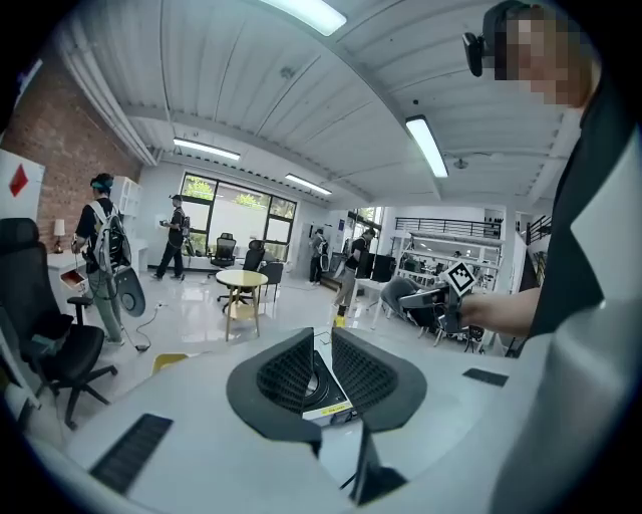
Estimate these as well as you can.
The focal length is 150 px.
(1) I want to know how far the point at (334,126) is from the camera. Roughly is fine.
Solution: 1.8 m
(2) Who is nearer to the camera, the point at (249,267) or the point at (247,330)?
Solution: the point at (247,330)
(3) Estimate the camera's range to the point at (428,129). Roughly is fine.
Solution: 1.1 m
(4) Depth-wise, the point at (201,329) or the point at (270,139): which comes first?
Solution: the point at (201,329)
